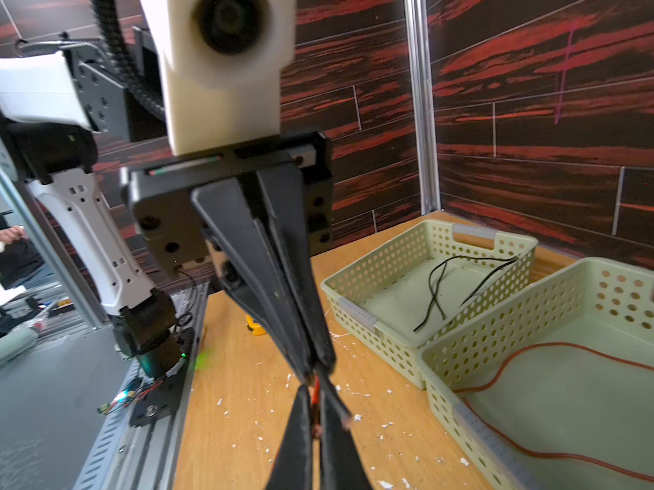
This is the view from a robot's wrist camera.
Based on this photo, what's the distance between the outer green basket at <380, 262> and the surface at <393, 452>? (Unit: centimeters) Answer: 29.9 cm
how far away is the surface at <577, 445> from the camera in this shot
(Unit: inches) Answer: 10.8 in
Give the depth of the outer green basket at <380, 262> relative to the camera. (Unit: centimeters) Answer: 54.1 cm
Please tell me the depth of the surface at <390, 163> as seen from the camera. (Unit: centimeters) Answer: 84.3 cm
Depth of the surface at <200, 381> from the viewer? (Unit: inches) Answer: 17.9 in
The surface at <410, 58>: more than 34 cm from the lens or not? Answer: Yes
